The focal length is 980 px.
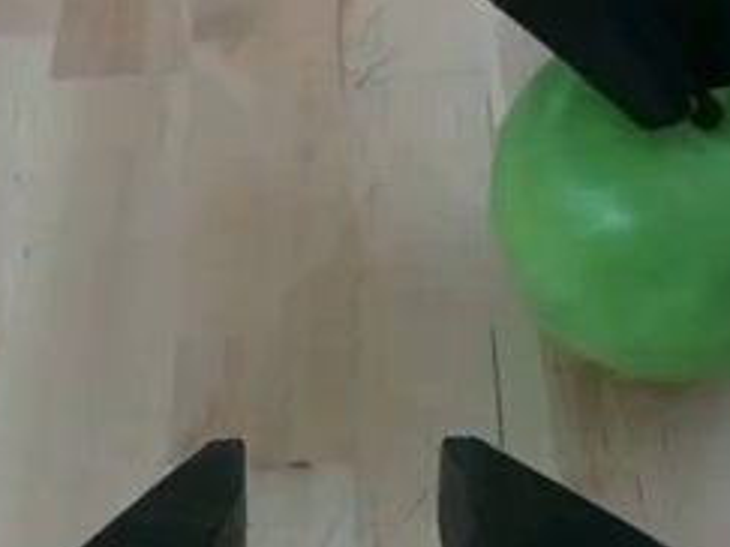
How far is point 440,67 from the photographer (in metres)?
0.286

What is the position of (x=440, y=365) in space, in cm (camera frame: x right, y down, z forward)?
(1.7, 2.2, 23.9)

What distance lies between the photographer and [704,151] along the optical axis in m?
0.184

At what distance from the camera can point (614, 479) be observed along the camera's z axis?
22.4 cm

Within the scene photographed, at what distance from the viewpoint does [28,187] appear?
267mm

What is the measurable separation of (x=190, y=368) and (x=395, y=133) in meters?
0.088

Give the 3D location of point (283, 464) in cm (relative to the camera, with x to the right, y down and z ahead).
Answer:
(-2.0, 4.5, 22.6)

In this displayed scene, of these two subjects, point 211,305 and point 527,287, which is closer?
point 527,287

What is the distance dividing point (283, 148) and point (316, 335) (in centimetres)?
5.9

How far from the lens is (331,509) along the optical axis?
8.68 inches

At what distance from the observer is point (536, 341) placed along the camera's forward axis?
242 mm

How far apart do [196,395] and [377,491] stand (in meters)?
0.050

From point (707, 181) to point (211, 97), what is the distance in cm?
15.0

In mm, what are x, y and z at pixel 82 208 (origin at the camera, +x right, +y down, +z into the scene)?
(-78, -18, 263)

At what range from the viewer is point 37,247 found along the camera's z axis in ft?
0.843

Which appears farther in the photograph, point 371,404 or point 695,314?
point 371,404

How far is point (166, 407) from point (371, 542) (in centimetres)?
5.9

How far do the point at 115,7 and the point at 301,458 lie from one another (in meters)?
0.160

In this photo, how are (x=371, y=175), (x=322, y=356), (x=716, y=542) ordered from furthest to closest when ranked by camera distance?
(x=371, y=175), (x=322, y=356), (x=716, y=542)

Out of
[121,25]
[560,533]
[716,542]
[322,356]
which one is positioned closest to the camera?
[560,533]

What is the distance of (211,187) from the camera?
26.6cm

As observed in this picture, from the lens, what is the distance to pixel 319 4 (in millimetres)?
300

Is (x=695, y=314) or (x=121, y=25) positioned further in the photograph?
(x=121, y=25)
